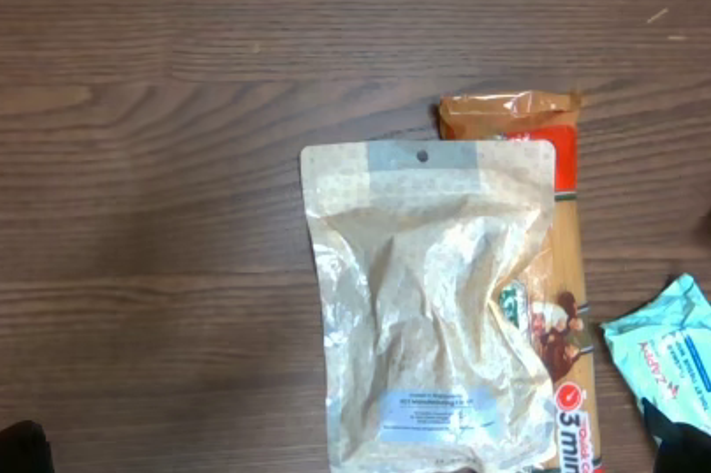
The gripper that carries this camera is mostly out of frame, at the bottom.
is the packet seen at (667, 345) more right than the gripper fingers Yes.
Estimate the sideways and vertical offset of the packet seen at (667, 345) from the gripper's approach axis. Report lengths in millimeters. 225 right and 159 down
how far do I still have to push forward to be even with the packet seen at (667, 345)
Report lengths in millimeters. 256
